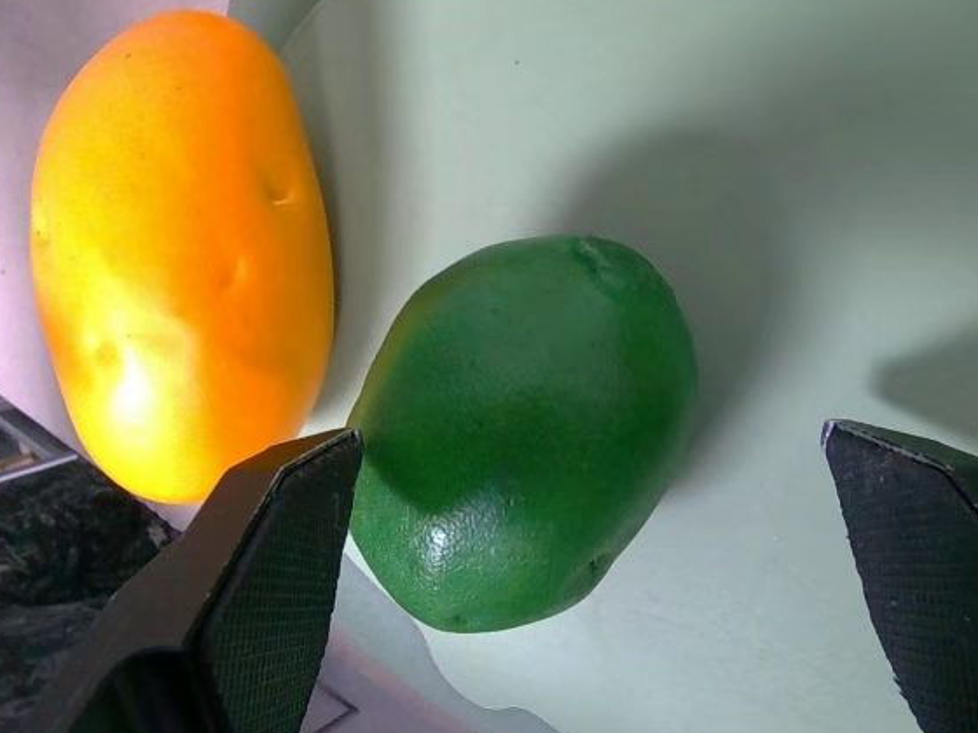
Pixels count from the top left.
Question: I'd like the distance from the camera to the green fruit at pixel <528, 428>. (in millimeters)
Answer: The camera is 94 millimeters from the green fruit at pixel <528, 428>.

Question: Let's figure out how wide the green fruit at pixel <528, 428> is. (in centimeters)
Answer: Maybe 5.1 centimeters.

